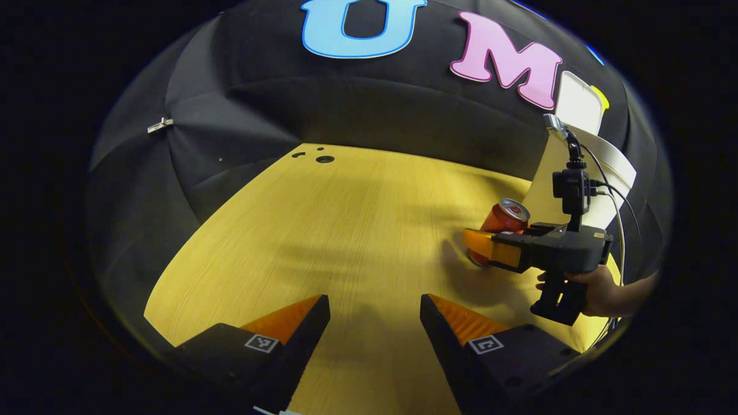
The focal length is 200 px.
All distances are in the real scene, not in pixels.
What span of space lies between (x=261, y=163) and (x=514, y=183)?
2.856 ft

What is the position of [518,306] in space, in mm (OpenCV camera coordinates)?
(228, 173, 196)

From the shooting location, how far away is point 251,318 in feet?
0.561

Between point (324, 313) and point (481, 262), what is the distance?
0.256 metres

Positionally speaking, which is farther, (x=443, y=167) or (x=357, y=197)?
(x=443, y=167)

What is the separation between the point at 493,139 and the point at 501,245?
1.479 ft

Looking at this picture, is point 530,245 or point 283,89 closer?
point 530,245

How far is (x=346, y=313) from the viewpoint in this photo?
200mm

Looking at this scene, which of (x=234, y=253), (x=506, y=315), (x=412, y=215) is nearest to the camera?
(x=506, y=315)

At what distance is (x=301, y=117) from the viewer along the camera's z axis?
0.502 meters

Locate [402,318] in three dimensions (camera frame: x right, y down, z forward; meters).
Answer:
(0.040, 0.152, 0.198)

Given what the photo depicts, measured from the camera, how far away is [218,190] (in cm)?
50.7

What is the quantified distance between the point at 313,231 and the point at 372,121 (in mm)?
389

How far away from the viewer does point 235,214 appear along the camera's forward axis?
0.320 m

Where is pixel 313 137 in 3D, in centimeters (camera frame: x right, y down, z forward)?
(-17.9, -25.5, 57.4)

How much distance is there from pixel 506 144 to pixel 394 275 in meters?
0.549

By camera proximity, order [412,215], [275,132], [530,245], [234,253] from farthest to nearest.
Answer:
[275,132] > [412,215] > [234,253] > [530,245]

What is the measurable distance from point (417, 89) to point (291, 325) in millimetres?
554

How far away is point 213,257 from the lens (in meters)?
0.231

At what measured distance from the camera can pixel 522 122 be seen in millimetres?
384

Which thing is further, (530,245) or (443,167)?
(443,167)

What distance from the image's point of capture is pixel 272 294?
20.8 centimetres

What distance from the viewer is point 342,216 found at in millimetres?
348
